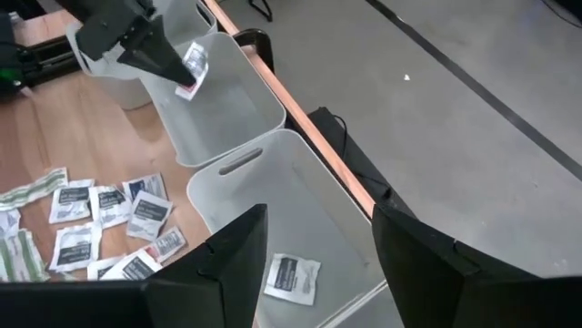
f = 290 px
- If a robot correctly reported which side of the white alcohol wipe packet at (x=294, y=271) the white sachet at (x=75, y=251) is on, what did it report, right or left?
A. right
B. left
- B.
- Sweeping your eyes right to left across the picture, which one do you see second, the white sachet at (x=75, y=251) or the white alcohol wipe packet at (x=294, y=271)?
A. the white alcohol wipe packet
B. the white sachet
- B.
